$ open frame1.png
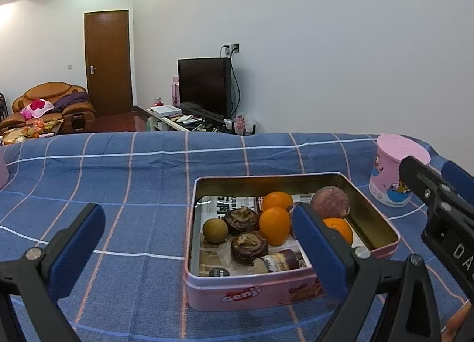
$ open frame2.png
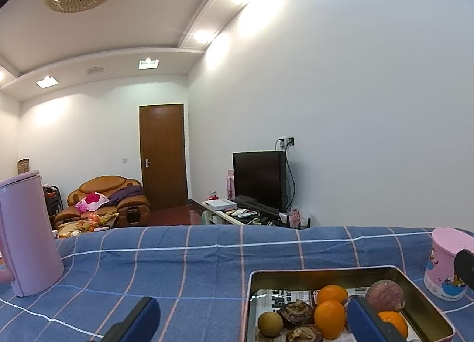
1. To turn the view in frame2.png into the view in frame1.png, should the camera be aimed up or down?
Down
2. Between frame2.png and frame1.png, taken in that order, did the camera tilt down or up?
Down
